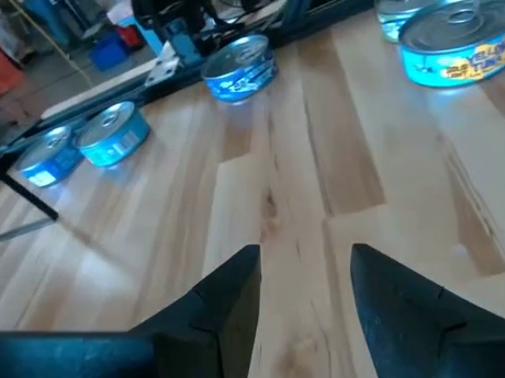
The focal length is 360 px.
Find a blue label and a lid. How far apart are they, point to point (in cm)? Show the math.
Blue label: at (452, 69), depth ≈ 25.7 cm
Lid: at (237, 55), depth ≈ 40.6 cm
Difference in the image plane ≈ 18.7 cm
Depth difference = 40.6 - 25.7 = 14.9 cm
Distance = √(difference in the image plane² + depth difference²) = √(18.7² + 14.9²) = 23.9 cm
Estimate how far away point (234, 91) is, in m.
0.396
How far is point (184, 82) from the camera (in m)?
0.487
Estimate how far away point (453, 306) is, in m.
0.067
